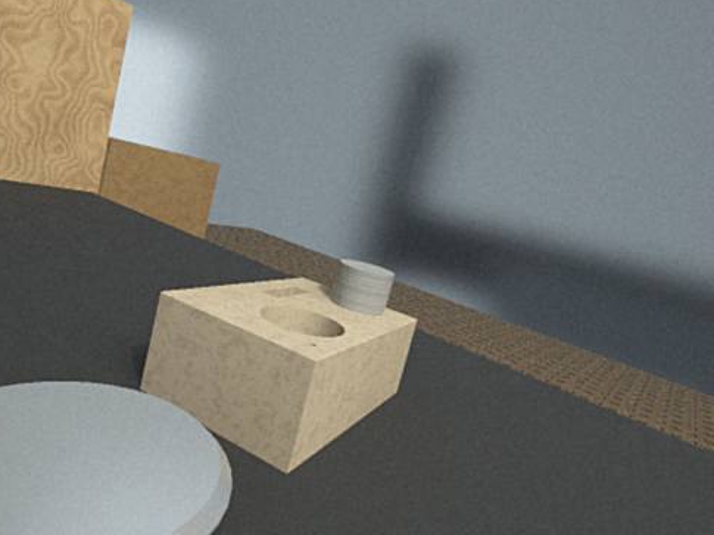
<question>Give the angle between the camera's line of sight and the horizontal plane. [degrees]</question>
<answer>Approx. 9 degrees.</answer>
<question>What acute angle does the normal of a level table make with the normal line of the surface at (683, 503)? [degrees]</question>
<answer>Approx. 0 degrees.</answer>
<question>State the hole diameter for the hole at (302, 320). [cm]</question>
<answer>Approx. 4.3 centimetres.</answer>
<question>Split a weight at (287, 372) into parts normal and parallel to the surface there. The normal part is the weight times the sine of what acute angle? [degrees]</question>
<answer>Approx. 0 degrees.</answer>
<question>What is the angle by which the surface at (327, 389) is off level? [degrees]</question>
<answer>Approx. 90 degrees.</answer>
